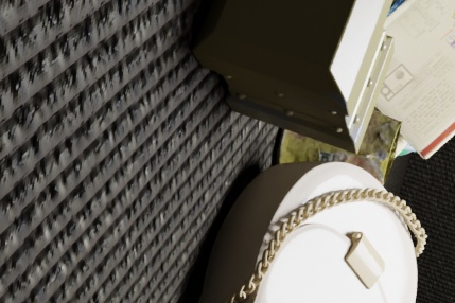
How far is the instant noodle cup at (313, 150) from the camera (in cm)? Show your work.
Edges: (281, 133), (397, 155)
Physical span ≈ 11.8 cm
Span in pixels = √((397 − 281)² + (155 − 133)²) = 118 px
Focal length ≈ 970 px
Distance = focal length × physical span ÷ span in pixels = 970 × 11.8 ÷ 118 = 97.0 cm
